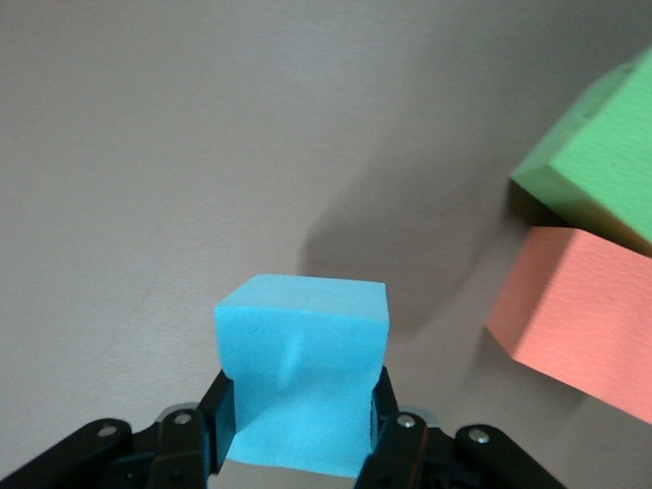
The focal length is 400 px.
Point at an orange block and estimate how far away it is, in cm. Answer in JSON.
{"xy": [572, 315], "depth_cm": 16.2}
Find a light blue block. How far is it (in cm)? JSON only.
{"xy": [302, 340], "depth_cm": 13.3}
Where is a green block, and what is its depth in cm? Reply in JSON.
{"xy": [589, 168], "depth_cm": 15.5}
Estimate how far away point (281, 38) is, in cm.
20.6
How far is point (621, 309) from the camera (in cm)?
15.9
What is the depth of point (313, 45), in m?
0.20
